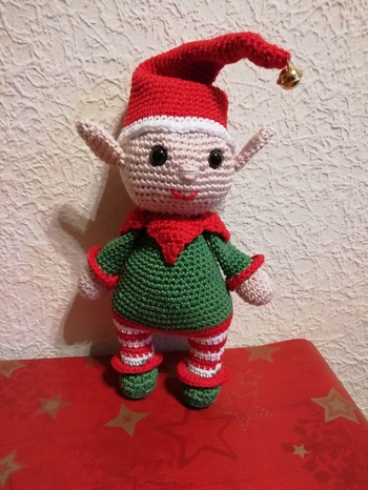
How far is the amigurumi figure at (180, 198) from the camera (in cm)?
27.2
